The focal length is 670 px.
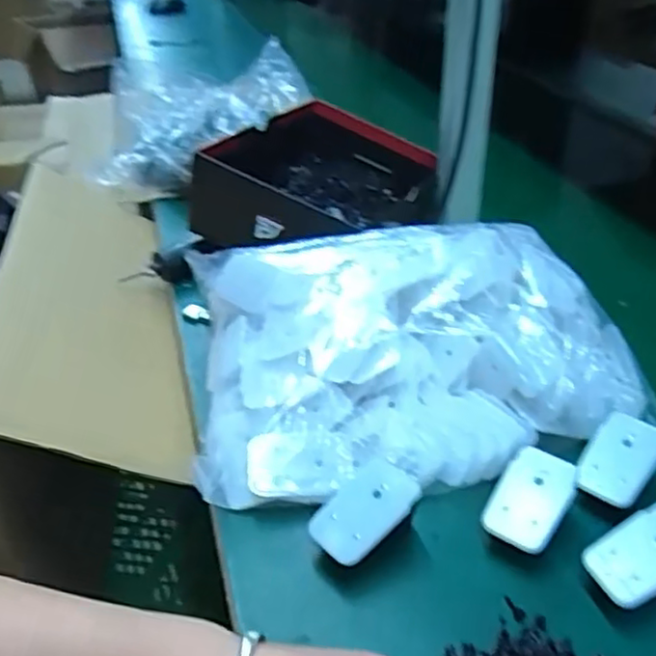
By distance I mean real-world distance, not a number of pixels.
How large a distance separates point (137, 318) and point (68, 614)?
64.6 cm

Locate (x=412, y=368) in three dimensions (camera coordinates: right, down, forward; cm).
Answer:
(6.7, 3.2, 52.1)

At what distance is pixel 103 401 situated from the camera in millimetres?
933

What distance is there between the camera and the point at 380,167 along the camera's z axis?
83.3 centimetres

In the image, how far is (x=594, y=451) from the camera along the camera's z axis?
0.46m

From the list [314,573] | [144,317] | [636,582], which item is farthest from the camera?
[144,317]

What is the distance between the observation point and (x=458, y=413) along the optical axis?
509 mm

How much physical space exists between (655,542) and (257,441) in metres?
0.27

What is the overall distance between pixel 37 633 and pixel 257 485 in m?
0.17

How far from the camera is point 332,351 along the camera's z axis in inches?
19.85

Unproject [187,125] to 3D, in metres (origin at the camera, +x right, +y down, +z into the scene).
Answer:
(-0.181, -0.266, 0.935)

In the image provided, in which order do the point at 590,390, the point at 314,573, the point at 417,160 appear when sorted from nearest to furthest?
the point at 314,573
the point at 590,390
the point at 417,160

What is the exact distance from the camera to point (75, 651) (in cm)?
30.3

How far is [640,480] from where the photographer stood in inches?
17.30

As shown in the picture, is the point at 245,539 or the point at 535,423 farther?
the point at 535,423

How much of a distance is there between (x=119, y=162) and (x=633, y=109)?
937 mm

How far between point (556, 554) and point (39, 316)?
29.78 inches

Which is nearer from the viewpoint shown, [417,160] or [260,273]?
[260,273]

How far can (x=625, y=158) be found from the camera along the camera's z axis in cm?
119.0

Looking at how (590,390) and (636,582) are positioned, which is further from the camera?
(590,390)

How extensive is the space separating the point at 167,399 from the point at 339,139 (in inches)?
16.06

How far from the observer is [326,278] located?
54.8 centimetres

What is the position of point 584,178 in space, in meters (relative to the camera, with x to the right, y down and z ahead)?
(0.495, -0.288, 1.262)
